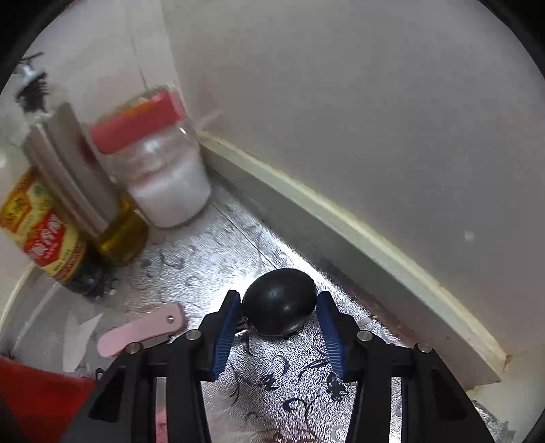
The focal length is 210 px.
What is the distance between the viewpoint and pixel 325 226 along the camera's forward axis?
0.13m

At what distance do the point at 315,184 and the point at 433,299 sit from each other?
0.10m

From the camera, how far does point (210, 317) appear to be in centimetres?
9.0

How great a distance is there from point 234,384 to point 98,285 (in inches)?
6.90

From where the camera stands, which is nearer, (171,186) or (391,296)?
(391,296)

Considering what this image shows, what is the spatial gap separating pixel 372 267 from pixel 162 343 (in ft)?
0.51

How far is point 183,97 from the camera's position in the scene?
185mm

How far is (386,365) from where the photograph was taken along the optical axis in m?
0.06

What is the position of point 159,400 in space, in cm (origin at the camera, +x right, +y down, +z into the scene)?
(-8.6, 12.2, 10.4)

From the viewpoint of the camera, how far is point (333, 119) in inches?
3.41

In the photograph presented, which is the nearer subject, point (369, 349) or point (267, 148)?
point (369, 349)

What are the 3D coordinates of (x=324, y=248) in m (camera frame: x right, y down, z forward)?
(0.034, 0.007, 0.141)

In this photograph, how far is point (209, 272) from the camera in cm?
16.4

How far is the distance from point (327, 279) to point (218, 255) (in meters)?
0.09

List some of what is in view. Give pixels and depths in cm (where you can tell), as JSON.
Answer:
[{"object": "black spoon", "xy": [279, 302], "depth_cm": 11.4}, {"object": "raised ledge", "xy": [375, 252], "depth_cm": 10.7}, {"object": "oil bottle", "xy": [119, 232], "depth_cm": 16.1}, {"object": "red-lidded jar", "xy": [160, 160], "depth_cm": 14.7}, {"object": "sauce bottle", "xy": [44, 239]}, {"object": "pink folding knife", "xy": [140, 331], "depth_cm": 12.8}]

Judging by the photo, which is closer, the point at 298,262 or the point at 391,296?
the point at 391,296

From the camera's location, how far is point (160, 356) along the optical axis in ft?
0.21

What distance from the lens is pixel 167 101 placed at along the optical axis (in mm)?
122
